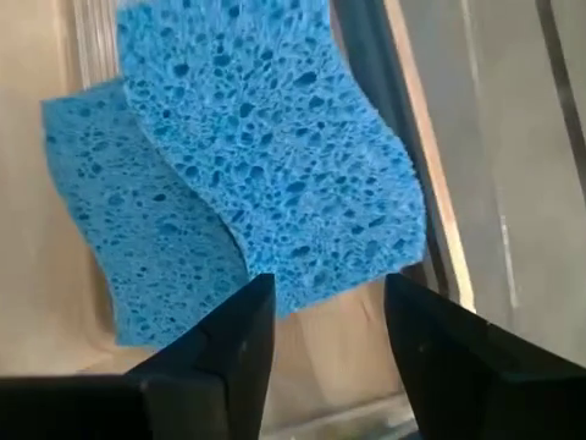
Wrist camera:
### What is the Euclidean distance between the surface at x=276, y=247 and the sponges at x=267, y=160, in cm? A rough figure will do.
3 centimetres

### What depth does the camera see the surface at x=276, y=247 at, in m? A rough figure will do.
0.13 metres

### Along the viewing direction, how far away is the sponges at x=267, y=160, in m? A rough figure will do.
0.12 metres

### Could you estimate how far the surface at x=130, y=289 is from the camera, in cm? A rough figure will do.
15 centimetres

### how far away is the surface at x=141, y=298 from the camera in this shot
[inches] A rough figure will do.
6 inches

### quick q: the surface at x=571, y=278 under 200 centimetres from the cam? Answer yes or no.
yes

